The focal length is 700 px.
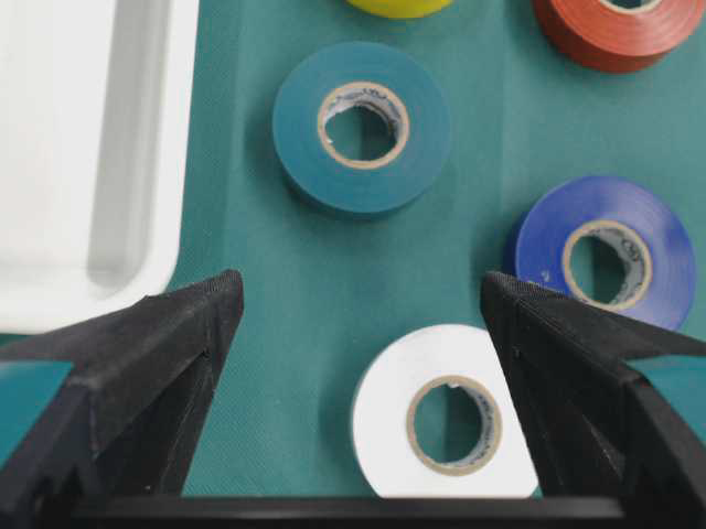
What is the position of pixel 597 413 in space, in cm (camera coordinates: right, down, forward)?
(3.8, 2.3, 10.4)

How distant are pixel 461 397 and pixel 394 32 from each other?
0.16 meters

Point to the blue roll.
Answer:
(601, 248)

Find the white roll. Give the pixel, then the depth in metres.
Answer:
(448,413), 0.281 metres

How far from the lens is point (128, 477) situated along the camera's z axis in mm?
124

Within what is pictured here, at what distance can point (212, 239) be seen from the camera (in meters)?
0.28

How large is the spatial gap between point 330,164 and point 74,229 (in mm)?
106

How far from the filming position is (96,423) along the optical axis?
93 mm

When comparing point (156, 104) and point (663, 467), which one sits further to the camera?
point (156, 104)

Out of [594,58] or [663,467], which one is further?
[594,58]

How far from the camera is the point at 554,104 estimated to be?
30.8cm

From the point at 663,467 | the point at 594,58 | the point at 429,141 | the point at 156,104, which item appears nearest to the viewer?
the point at 663,467

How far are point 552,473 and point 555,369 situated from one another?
0.02 metres

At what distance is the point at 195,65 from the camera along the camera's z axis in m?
0.30

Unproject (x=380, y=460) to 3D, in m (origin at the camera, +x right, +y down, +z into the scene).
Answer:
(0.014, 0.075, 0.261)

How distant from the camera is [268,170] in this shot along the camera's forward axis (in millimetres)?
291

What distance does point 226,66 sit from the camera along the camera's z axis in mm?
297

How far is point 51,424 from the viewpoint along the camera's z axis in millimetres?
88

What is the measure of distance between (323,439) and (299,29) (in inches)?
6.80
